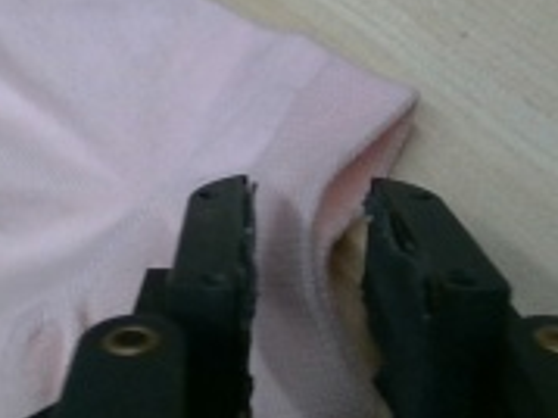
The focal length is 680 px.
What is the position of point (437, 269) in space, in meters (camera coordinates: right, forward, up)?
(0.017, 0.075, -0.007)

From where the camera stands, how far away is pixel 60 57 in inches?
5.19

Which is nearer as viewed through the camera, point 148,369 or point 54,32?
point 148,369

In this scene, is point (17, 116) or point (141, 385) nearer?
point (141, 385)

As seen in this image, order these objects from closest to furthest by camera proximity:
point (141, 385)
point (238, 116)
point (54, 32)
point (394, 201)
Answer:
point (141, 385) → point (394, 201) → point (238, 116) → point (54, 32)

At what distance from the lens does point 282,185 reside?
10.0cm

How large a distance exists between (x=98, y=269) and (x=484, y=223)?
6.6cm

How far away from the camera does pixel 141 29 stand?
13.3cm

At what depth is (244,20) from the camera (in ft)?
0.450

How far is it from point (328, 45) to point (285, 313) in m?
0.063

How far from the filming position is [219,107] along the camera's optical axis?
0.117 meters

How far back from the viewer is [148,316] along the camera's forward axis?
0.236 ft

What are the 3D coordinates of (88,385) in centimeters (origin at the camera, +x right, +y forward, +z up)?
(-1.8, 6.2, -1.6)

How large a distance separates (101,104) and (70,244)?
2.8 cm

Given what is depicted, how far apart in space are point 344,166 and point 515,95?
1.72 inches

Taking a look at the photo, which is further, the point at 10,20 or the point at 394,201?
the point at 10,20

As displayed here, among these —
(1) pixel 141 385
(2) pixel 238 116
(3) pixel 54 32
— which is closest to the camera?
(1) pixel 141 385

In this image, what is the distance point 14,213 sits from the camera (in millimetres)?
123

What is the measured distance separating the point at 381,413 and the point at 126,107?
0.070 meters

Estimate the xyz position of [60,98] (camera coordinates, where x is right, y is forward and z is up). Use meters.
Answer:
(-0.042, 0.129, 0.021)

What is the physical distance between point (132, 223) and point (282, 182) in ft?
0.093

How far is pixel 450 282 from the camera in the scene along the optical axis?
2.90 inches

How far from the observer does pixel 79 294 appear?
4.22 inches
